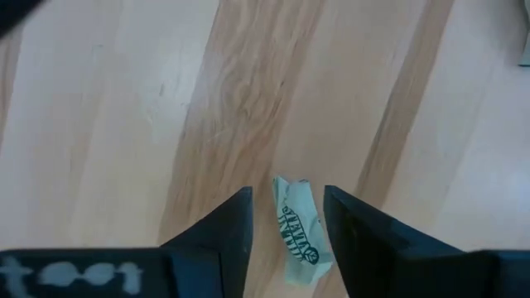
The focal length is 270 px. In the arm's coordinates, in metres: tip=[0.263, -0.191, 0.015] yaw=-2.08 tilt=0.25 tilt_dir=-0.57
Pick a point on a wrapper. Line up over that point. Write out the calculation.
Wrapper: pixel (299, 232)
Where the gripper would land: (287, 187)
Gap right in the picture ≈ 0.005 m
Gap up in the picture ≈ -0.021 m
Picture right, in the arm's axes = (cos(yaw), sin(yaw)) = (cos(-2.08), sin(-2.08)) = (-0.487, -0.873)
Picture up, in the arm's axes = (-sin(yaw), cos(yaw)) = (0.873, -0.487)
Move = gap right × picture right + gap up × picture up = 0.005 × (-0.487, -0.873) + (-0.021) × (0.873, -0.487) = (-0.021, 0.006) m
Target = tip + move = (0.263, -0.191) + (-0.021, 0.006) = (0.242, -0.185) m
Distance to move = √((-0.021)² + 0.006²) = 0.022 m
Lined up to begin with (within 0.02 m)? 0.022 ≥ 0.02, so no
